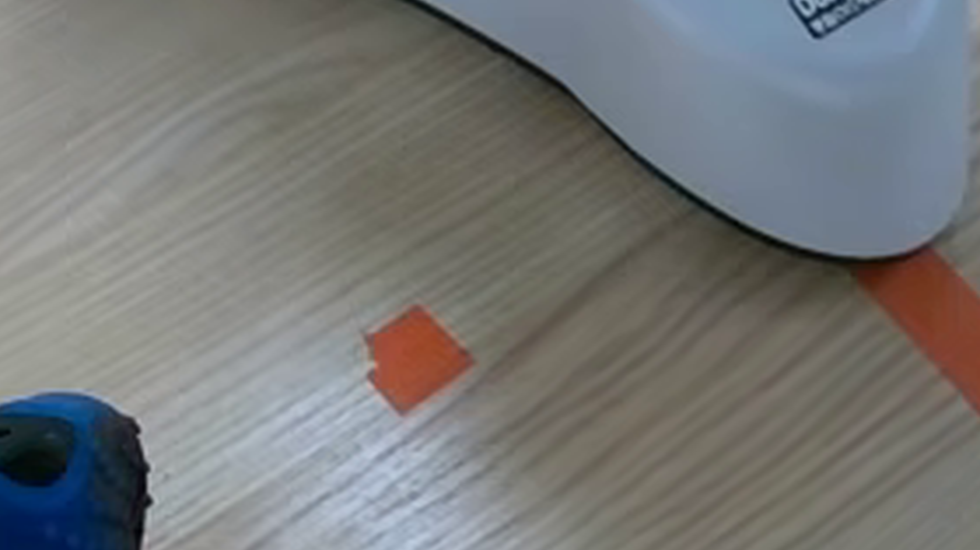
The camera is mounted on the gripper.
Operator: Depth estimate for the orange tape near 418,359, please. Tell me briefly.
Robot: 29.7 cm or so.
